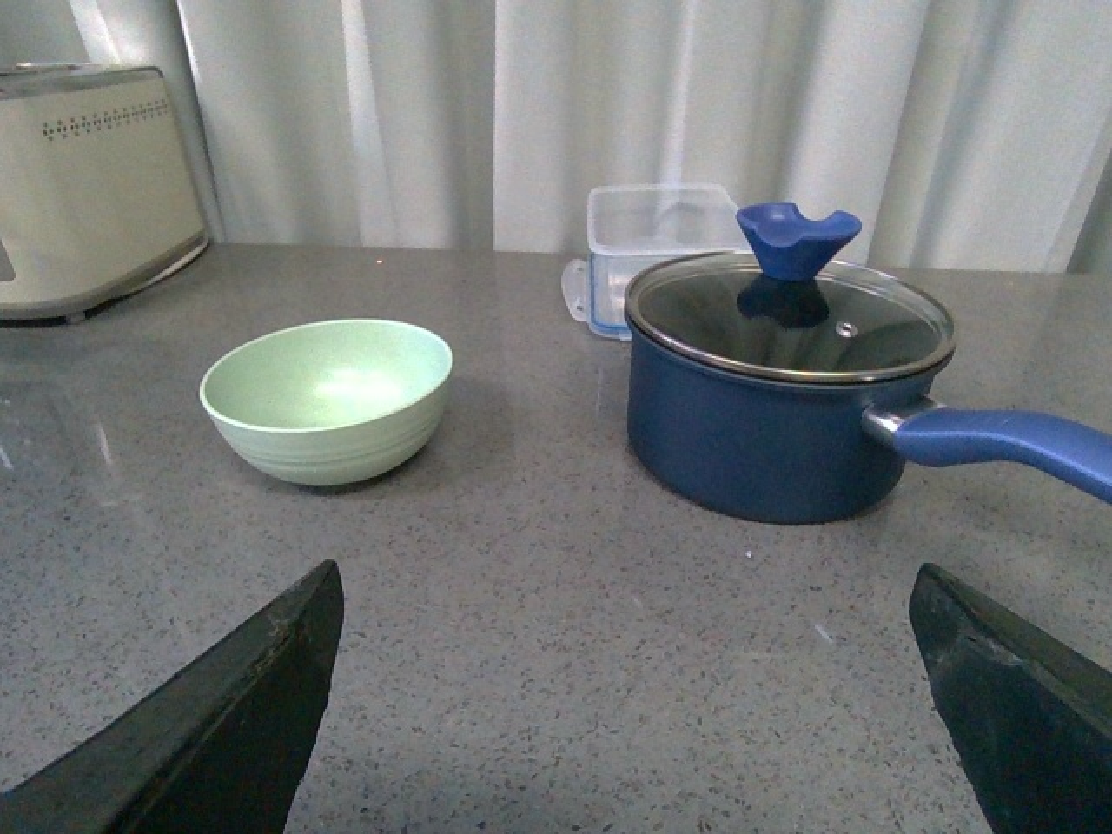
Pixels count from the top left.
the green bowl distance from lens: 44 cm
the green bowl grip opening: 12 cm
